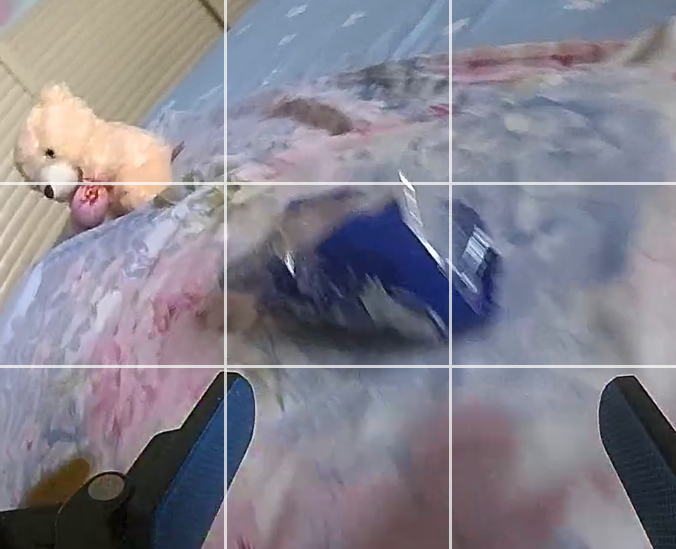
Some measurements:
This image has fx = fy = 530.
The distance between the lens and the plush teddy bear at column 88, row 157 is 52 centimeters.
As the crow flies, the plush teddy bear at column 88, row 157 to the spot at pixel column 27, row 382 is 25 centimeters.
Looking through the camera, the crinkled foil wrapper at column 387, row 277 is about 15 centimeters away.
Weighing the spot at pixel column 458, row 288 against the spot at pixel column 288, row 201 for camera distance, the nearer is the spot at pixel column 458, row 288.
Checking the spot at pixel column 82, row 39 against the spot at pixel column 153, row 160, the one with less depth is the spot at pixel column 153, row 160.
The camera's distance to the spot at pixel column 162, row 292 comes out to 32 centimeters.
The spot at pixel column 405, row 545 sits 14 centimeters from the camera.
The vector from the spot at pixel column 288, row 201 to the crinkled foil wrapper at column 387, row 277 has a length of 15 centimeters.
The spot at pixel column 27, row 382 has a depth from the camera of 40 centimeters.
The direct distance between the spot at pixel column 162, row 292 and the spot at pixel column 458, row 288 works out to 23 centimeters.
